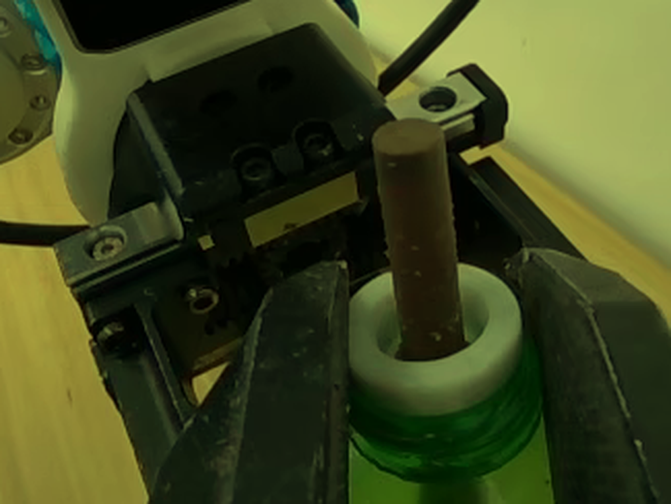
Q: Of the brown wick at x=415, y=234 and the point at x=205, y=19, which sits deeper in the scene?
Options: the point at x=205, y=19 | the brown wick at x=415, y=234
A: the point at x=205, y=19
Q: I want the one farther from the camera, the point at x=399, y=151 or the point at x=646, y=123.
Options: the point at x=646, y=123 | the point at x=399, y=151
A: the point at x=646, y=123
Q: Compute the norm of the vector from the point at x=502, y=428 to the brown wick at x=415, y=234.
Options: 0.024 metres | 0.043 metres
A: 0.024 metres
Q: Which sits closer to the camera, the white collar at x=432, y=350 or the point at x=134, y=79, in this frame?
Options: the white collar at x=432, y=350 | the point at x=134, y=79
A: the white collar at x=432, y=350
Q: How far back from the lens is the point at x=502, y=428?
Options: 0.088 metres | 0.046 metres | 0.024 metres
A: 0.088 metres
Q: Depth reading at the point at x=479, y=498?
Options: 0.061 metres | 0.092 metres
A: 0.092 metres
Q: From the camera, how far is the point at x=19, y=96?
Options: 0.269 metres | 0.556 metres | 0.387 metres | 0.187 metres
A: 0.187 metres
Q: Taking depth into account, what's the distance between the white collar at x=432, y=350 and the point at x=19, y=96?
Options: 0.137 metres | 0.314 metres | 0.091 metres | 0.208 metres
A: 0.137 metres
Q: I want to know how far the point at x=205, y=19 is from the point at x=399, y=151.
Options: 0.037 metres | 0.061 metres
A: 0.061 metres
